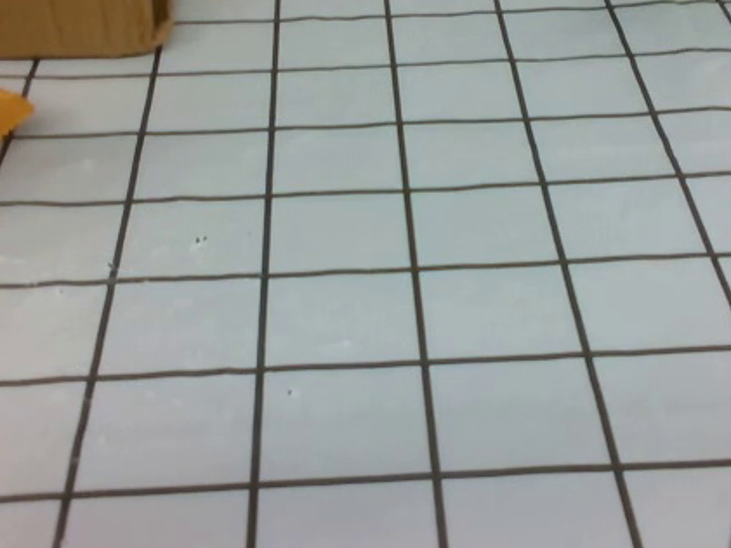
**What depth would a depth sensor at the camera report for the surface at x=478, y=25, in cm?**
Approx. 45.5 centimeters.

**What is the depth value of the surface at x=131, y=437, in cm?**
Approx. 30.5 centimeters.

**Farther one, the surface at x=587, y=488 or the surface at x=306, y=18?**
The surface at x=306, y=18.

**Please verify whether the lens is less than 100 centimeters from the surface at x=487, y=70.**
Yes.

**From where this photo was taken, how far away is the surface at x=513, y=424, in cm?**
Approx. 30.8 centimeters.

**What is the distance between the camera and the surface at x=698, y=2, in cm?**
Approx. 46.9 centimeters.

